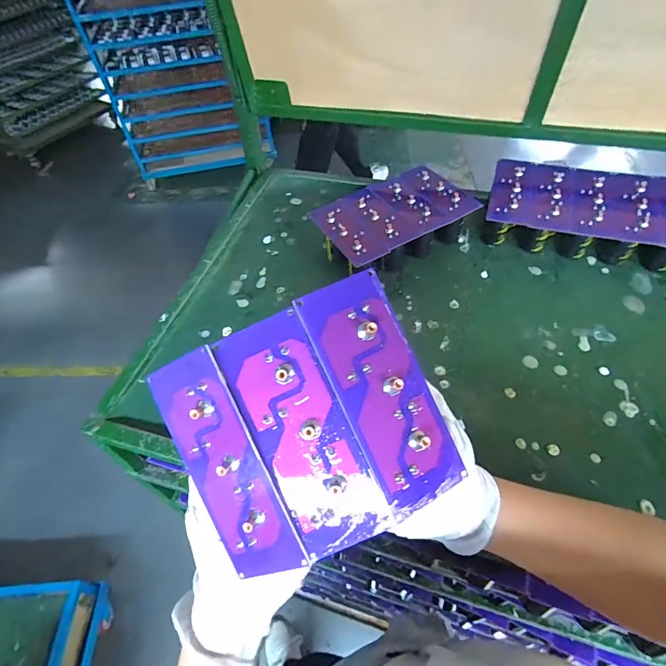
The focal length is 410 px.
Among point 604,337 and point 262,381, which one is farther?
point 604,337

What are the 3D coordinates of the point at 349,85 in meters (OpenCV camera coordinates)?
(0.025, -0.381, 0.627)

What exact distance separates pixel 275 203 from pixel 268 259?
0.139 meters

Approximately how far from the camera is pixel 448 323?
1.725 feet

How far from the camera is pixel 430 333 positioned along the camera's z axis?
51.9cm

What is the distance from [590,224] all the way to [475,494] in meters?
0.441

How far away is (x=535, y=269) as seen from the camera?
1.884 ft

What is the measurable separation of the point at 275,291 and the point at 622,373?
446mm

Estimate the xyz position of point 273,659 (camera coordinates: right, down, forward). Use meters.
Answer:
(-0.161, 0.882, 1.104)

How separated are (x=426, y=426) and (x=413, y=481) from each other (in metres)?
0.032

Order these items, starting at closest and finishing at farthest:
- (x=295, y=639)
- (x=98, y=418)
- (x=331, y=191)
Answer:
(x=98, y=418) < (x=331, y=191) < (x=295, y=639)

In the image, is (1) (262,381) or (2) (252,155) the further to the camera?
(2) (252,155)

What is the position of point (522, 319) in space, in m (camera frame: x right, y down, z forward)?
(0.240, -0.017, 0.518)

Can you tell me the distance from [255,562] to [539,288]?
0.485 metres

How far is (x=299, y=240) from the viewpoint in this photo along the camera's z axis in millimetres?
654

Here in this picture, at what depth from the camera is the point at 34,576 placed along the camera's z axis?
1366mm

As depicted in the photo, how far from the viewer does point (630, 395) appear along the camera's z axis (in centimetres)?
45.4

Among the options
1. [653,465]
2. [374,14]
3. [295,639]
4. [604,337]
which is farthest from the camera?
[295,639]

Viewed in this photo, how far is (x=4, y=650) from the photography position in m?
1.010

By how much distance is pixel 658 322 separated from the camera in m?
0.512

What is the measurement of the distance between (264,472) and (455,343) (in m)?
0.340

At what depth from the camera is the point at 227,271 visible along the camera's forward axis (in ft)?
2.017

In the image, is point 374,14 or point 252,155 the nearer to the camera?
point 374,14
